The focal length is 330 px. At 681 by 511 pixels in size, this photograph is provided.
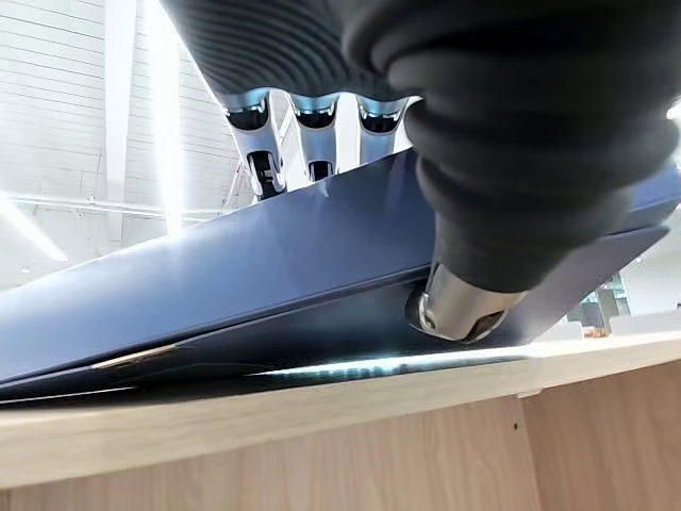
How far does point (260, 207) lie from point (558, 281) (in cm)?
11.2

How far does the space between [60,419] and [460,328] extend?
0.120 meters

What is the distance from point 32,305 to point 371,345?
15.9 centimetres

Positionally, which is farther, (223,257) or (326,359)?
(326,359)

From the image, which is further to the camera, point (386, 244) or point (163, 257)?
point (163, 257)

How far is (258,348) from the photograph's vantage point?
0.385 ft

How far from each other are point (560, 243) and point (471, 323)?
0.111ft

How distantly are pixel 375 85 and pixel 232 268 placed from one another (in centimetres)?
6.8

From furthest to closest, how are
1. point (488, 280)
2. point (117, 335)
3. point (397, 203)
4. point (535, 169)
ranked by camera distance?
1. point (117, 335)
2. point (397, 203)
3. point (488, 280)
4. point (535, 169)

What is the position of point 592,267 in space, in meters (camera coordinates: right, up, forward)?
(0.088, 0.002, 0.119)

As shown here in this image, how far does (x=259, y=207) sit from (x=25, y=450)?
9.9 cm

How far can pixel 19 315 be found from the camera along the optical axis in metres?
0.151

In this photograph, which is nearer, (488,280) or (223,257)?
(488,280)

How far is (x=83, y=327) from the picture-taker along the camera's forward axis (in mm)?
142

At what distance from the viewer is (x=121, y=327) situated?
0.139 meters

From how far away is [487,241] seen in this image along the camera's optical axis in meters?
0.066

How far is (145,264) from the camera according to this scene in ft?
0.489

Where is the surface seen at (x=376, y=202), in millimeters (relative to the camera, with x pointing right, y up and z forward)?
(9, 21, 98)

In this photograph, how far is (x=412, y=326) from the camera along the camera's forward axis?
123mm

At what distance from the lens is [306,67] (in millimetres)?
78

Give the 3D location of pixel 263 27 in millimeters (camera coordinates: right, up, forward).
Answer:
(-16, 48, 66)

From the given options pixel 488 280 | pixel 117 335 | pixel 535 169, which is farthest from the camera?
pixel 117 335

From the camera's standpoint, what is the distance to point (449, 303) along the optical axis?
8.5 centimetres
